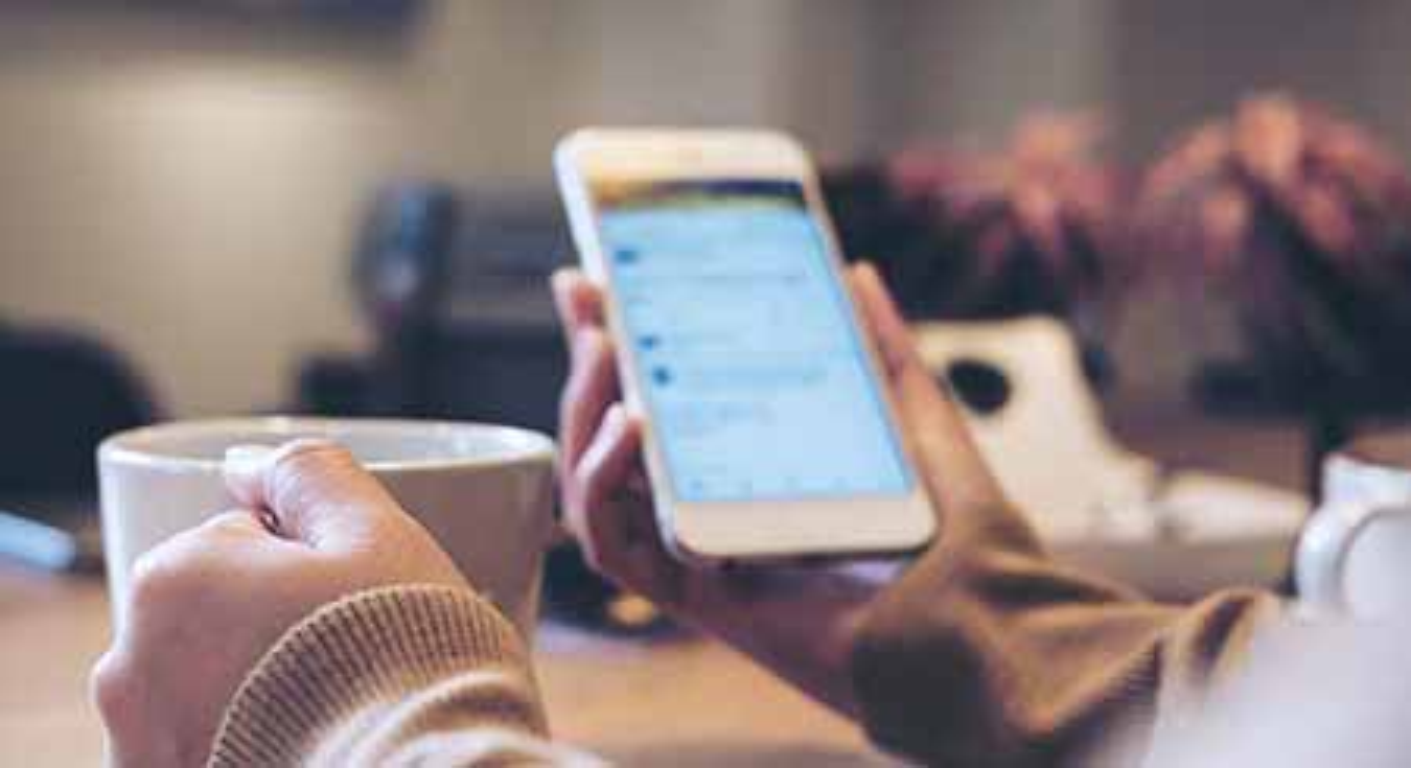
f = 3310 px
Quick check: how far is the white ceramic mug at [399, 452] from the white smartphone at [741, 346]?
[1] 17.5 cm [2] 10.4 cm

[2]

i need the depth for the white smartphone at [741, 346]
[1] 124.2 cm [2] 82.5 cm

[2]

From where this photo was taken, how far away is the white ceramic mug at [399, 452]?
[1] 76.2 cm [2] 130.5 cm

[1]

Could you estimate how far pixel [1352, 349] is from the camera?
[1] 226.7 cm [2] 105.0 cm

[2]

Find the distance between pixel [1023, 399] and the camera.
[1] 104.7 cm [2] 22.3 cm [3] 10.3 cm [4] 48.3 cm

[1]

Depth comparison between pixel [776, 186] and pixel [1268, 192]: which is farther?
[1] pixel [1268, 192] [2] pixel [776, 186]

[1]

How far is it from pixel [1023, 399] over to pixel [1268, 192]?
[1] 7.5 cm [2] 10.6 cm

[2]

What distance separates pixel [776, 186] from pixel [1352, 349]?
[1] 44.1 cm [2] 26.4 cm

[2]

